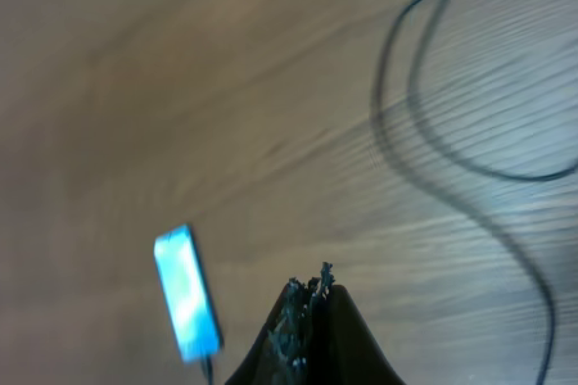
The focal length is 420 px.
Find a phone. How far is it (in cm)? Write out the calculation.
Location: (194, 326)
Edge pixels: (170, 232), (203, 356)
Span in the image = sqrt((203 - 170)^2 + (356 - 232)^2) = 128 px
Actual span: about 16.3 cm
Depth = focal length * actual span / span in the image = 420 * 16.3 / 128 = 53.5 cm
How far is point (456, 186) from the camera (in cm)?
38.3
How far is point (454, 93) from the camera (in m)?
0.39
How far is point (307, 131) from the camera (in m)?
0.47
